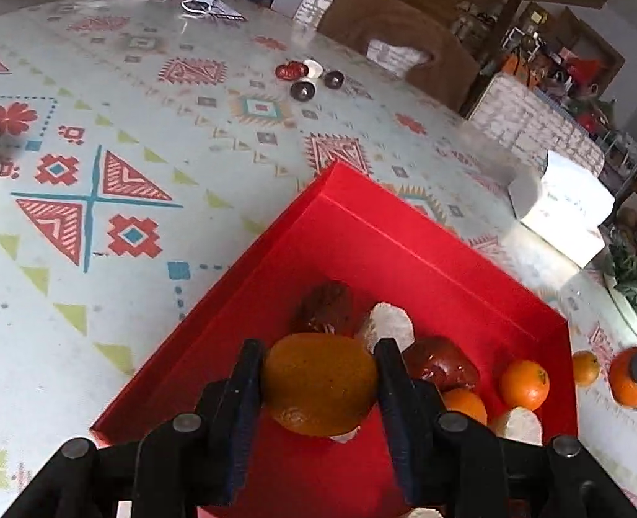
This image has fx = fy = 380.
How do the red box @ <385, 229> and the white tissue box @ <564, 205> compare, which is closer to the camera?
the red box
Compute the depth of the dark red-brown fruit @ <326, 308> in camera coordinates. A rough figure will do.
approximately 19 centimeters
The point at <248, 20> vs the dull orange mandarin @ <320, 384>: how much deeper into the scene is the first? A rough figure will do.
approximately 46 centimeters
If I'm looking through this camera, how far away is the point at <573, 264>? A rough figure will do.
approximately 44 centimeters
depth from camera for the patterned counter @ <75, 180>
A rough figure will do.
approximately 20 centimeters
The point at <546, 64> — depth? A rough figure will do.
approximately 230 centimeters
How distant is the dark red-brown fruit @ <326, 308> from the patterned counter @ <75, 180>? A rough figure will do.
approximately 17 centimeters
